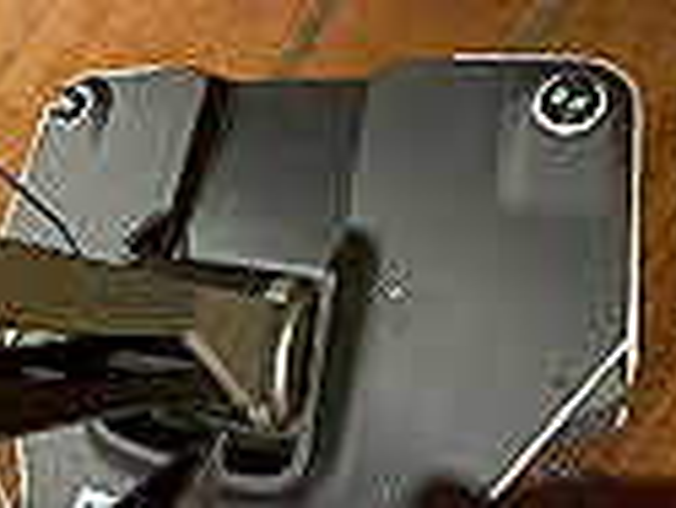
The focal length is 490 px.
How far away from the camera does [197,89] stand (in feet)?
1.770

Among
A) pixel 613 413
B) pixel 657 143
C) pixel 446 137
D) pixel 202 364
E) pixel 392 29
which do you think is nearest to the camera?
pixel 202 364

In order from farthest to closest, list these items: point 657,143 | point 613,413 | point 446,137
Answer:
1. point 657,143
2. point 446,137
3. point 613,413

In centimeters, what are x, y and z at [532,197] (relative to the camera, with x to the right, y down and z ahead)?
(16.1, -4.7, 42.0)

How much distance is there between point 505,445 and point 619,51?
1.875ft

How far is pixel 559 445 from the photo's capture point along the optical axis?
15.25 inches

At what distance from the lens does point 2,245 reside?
16.8 cm

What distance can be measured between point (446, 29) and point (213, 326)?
25.17 inches

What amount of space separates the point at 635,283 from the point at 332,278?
0.754 ft

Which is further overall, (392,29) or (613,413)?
(392,29)

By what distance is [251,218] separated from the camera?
1.669 feet

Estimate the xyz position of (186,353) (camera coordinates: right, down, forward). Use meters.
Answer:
(-0.094, 0.062, 0.295)

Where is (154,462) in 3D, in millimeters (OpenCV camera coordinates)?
(-161, 182, 415)

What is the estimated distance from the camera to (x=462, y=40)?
74.3 cm

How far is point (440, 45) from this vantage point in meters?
0.750

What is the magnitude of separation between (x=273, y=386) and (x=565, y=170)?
29.5cm

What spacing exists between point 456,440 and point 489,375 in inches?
2.19

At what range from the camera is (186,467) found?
109 mm

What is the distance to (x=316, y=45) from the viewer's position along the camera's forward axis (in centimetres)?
80.9

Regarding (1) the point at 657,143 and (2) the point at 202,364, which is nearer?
(2) the point at 202,364

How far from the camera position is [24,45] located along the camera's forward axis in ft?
3.399

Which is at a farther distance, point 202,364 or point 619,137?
point 619,137

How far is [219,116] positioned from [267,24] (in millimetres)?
373
